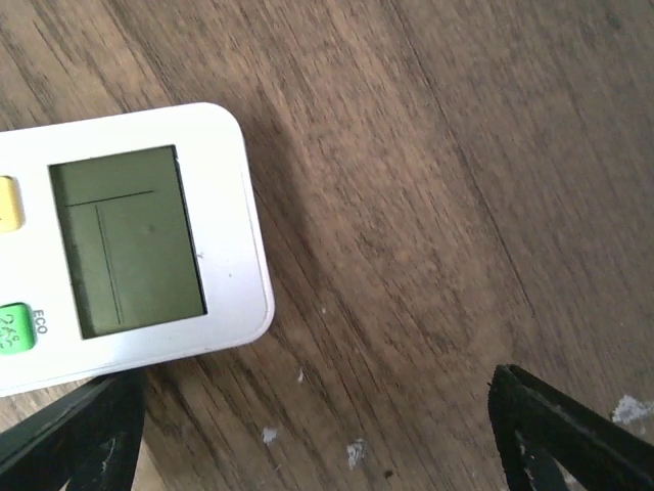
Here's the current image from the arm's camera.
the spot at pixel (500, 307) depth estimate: 11cm
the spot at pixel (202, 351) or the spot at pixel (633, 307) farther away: the spot at pixel (633, 307)
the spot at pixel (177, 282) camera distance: 9cm
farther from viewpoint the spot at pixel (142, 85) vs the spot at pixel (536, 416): the spot at pixel (142, 85)
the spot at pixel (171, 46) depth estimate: 10cm
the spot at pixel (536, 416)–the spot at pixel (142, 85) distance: 12cm
